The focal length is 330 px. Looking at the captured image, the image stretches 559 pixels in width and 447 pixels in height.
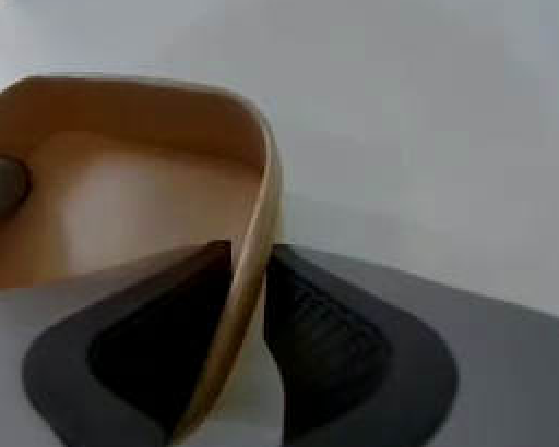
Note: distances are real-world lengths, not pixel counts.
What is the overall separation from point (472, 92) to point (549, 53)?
6.6cm

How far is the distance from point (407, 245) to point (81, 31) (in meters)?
0.341

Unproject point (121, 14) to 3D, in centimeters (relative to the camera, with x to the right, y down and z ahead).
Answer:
(-15.9, -19.5, 25.7)

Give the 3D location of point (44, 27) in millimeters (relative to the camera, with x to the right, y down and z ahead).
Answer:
(-279, -205, 283)

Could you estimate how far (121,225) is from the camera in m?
0.155

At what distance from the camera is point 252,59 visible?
0.656 ft

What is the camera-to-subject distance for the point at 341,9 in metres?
0.200

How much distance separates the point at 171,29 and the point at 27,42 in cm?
20.9

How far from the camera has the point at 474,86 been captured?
161 millimetres

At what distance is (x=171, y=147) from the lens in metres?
0.148

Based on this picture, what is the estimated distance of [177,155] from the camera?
0.489 feet

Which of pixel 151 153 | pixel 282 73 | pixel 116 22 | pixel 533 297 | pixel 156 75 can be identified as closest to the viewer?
pixel 533 297

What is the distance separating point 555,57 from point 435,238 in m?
0.141

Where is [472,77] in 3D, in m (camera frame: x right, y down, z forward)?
(0.113, -0.075, 0.163)

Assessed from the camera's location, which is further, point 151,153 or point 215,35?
point 215,35

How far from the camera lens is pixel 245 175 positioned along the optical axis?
0.470 feet

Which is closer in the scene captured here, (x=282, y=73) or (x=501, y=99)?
(x=501, y=99)

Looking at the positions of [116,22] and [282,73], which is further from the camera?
[116,22]

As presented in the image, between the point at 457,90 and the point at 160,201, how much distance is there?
6.57 inches

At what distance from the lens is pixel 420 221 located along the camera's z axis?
5.80 inches

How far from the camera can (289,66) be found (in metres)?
0.192

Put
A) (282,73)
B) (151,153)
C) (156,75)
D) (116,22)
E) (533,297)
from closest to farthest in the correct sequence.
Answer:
1. (533,297)
2. (151,153)
3. (282,73)
4. (156,75)
5. (116,22)

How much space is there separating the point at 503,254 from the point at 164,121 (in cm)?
15.8
